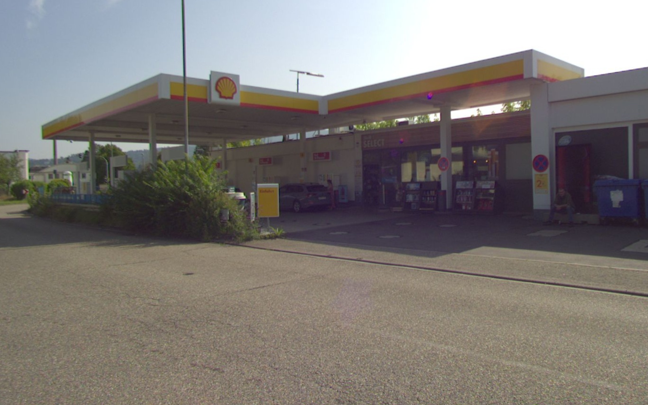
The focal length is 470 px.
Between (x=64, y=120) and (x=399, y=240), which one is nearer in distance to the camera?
(x=399, y=240)

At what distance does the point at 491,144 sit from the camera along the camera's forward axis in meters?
19.0

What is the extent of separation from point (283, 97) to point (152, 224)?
24.9 ft

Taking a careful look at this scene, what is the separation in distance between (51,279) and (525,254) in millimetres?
9280

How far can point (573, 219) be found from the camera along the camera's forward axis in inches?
523

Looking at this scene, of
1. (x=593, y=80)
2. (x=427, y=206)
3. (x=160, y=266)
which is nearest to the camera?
(x=160, y=266)

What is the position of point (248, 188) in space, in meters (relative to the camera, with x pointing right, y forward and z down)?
(-5.28, 34.04, -0.96)

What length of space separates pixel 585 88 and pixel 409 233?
6.89 meters

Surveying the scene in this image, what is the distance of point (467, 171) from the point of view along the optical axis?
24.7 meters

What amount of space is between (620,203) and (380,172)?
1414 cm

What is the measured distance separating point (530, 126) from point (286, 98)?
10.1 meters

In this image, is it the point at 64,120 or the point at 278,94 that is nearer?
the point at 278,94

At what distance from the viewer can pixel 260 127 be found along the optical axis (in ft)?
83.8

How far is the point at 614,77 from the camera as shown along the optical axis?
1308 centimetres

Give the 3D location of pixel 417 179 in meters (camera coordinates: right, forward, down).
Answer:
(5.02, 24.93, -1.19)

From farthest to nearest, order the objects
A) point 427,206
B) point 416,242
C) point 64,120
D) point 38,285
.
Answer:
point 64,120, point 427,206, point 416,242, point 38,285

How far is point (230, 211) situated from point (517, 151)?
442 inches

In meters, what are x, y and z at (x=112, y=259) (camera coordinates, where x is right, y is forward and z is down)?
(-4.97, 11.77, 1.29)

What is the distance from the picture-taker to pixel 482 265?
29.2 ft

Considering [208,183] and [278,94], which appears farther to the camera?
[278,94]

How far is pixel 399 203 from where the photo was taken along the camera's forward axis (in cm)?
2183

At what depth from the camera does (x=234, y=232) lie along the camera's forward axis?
1385 cm

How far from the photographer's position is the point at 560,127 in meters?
14.6
